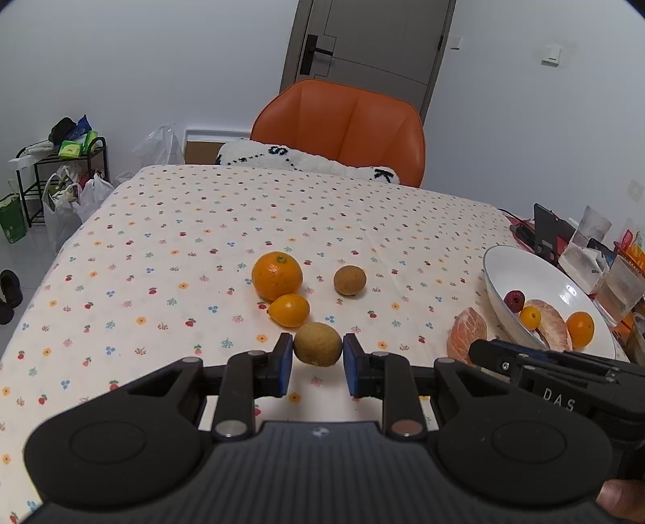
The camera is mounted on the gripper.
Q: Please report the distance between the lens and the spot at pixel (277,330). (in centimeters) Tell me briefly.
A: The spot at pixel (277,330) lies at roughly 21.0 cm from the camera.
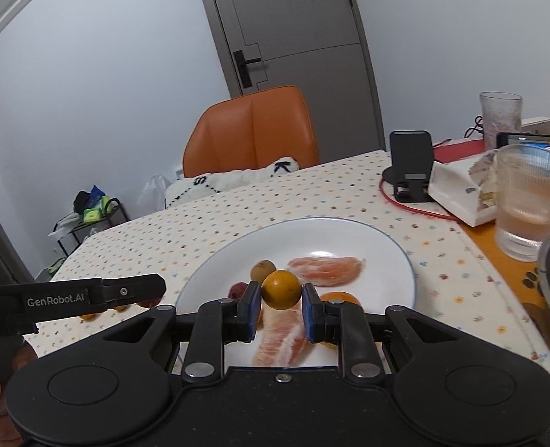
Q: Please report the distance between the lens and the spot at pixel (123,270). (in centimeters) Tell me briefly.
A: The spot at pixel (123,270) lies at roughly 40.5 cm from the camera.
